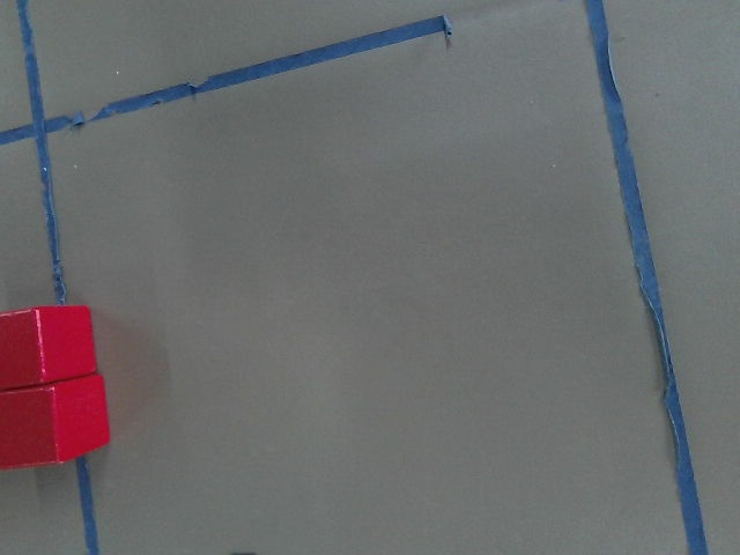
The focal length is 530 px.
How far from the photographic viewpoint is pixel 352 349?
1.157 ft

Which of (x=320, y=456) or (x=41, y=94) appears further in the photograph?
(x=41, y=94)

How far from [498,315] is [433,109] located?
13.9 cm

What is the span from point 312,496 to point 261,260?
0.161 m

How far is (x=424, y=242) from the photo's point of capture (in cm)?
34.6

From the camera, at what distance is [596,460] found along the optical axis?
32.2 cm

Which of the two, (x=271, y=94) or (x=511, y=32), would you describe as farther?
(x=271, y=94)

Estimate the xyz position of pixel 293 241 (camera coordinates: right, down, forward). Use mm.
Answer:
(-53, -24, 362)

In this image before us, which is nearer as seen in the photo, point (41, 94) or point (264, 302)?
point (264, 302)

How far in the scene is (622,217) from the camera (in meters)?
0.324

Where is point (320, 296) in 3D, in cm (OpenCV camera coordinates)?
(-3.4, 1.4, 35.8)

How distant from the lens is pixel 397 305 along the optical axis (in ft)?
1.141

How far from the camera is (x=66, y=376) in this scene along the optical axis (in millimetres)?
357

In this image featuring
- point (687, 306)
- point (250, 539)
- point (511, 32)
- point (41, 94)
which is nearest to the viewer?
point (687, 306)

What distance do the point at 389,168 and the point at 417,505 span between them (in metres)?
0.219

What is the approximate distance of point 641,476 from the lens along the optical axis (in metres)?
0.318

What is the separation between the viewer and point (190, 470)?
0.371 metres

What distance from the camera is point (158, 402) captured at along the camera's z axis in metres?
0.377

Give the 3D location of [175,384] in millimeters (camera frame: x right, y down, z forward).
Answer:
(-138, 76, 375)

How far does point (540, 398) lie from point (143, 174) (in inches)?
12.25

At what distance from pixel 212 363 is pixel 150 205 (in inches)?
4.79

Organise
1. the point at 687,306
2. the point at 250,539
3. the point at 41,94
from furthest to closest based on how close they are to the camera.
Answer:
the point at 41,94 > the point at 250,539 > the point at 687,306

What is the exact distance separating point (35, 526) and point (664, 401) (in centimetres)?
44.2
